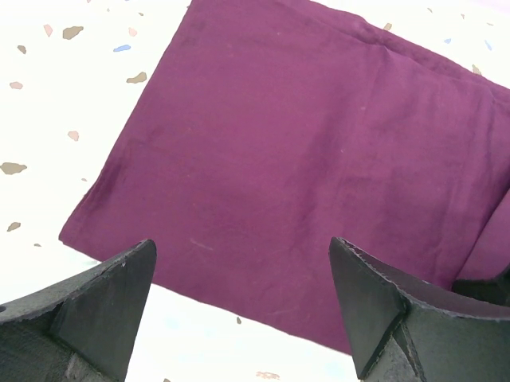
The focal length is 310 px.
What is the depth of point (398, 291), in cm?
8.4
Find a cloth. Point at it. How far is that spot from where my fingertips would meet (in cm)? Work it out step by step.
Where the fingertips would meet: at (242, 244), depth ≈ 14.8 cm
Cloth: at (289, 126), depth ≈ 29.1 cm
Ahead = object depth - fingertip depth = 29.1 - 14.8 = 14.3 cm
Right of the fingertips ≈ 3.6 cm
Down from the fingertips ≈ -8.7 cm
Distance = √(ahead² + right² + down²) = √(14.3² + 3.6² + (-8.7)²) = 17.1 cm
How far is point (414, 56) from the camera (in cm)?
33.0
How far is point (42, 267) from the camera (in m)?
0.236
